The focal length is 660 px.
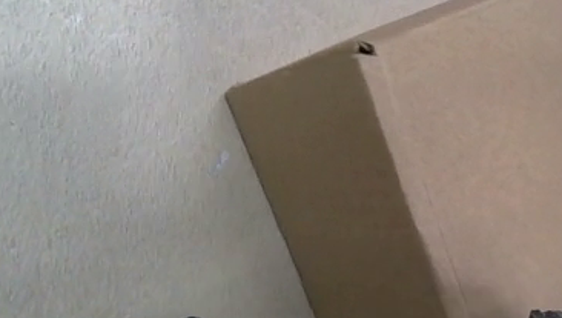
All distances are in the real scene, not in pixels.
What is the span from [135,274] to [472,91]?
0.086 metres

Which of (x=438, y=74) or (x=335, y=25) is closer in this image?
(x=438, y=74)

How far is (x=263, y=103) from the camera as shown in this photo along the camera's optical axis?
0.157 metres

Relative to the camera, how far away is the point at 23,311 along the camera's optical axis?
0.139 meters

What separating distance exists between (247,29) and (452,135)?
0.061 m

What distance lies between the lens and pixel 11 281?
0.139 m

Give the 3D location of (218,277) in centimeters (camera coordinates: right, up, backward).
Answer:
(-1.4, -2.9, -16.3)

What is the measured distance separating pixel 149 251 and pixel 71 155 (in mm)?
26

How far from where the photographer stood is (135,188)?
15.4 cm

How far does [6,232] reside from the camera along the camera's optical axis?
139 mm

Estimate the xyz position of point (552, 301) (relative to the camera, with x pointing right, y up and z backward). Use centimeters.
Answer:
(6.9, -3.6, -15.6)

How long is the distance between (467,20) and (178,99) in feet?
0.227

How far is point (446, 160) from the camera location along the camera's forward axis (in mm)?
142

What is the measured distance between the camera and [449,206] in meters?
0.140

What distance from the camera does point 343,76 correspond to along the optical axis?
0.436 feet

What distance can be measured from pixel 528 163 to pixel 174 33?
0.296 feet

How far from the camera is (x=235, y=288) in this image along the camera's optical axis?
0.165m

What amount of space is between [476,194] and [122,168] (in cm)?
7.9

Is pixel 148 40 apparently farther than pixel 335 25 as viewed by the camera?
No

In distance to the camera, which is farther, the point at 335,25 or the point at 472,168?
the point at 335,25

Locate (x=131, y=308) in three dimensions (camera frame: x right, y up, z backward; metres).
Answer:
(-0.032, -0.033, -0.151)
